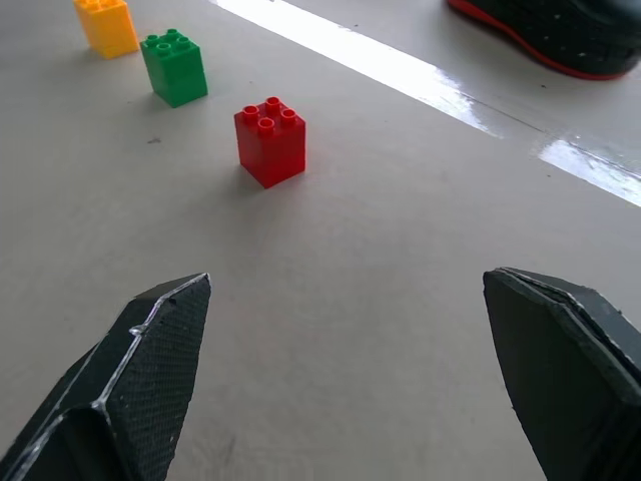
| the point at (179, 73) depth (from camera) (cm) | 27.4 |
| camera depth of the point at (358, 105) (cm) | 29.1 |
| nearer the camera, the point at (214, 197) or the point at (534, 280) | point at (534, 280) |
| the point at (352, 138) depth estimate (cm) | 26.8 |
| the point at (288, 115) depth from viewpoint (cm) | 22.5 |
